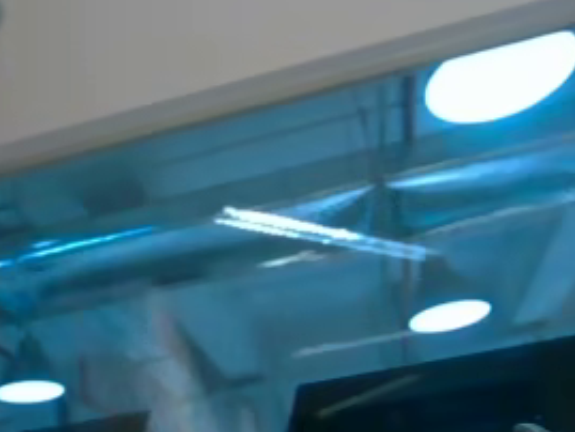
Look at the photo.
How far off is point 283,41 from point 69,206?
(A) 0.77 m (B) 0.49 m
B
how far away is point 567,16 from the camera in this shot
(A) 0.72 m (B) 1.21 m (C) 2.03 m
B
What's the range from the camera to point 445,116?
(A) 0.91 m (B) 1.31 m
B
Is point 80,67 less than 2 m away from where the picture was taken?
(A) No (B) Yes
B
